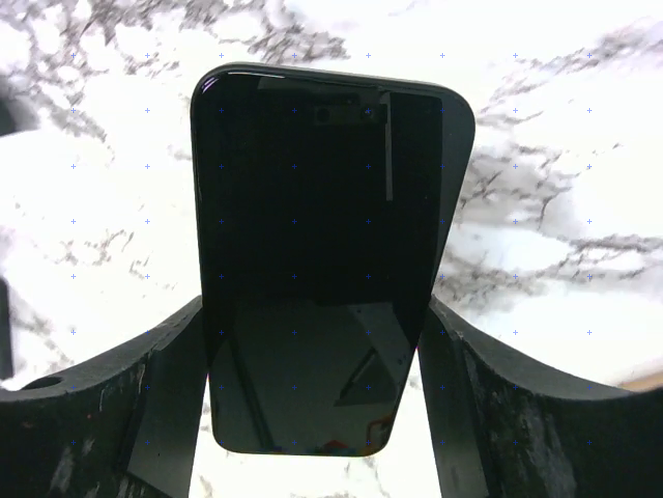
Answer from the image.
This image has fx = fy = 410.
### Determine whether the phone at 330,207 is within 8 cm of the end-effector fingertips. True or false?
True.

